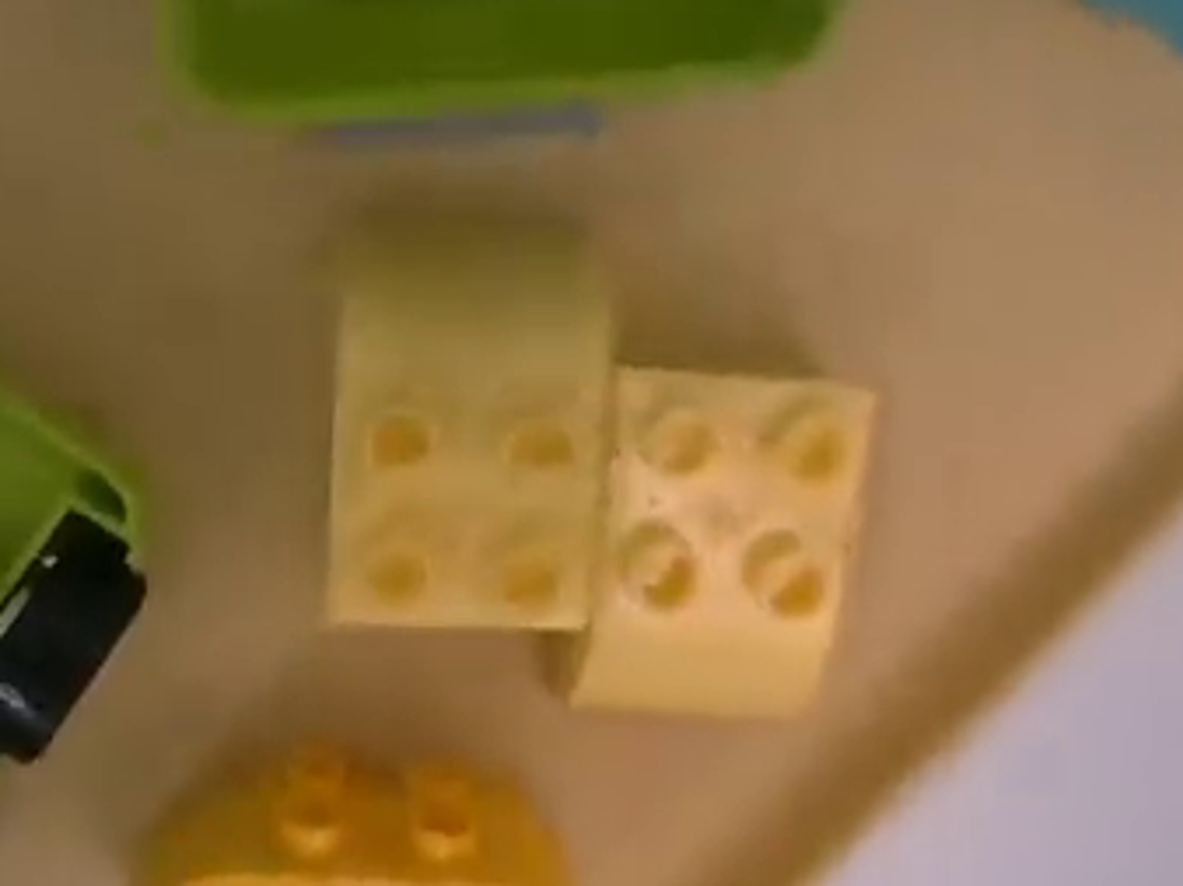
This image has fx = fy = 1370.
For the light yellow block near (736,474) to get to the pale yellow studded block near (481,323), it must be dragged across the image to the left.
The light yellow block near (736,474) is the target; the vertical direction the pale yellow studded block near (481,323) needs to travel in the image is down.
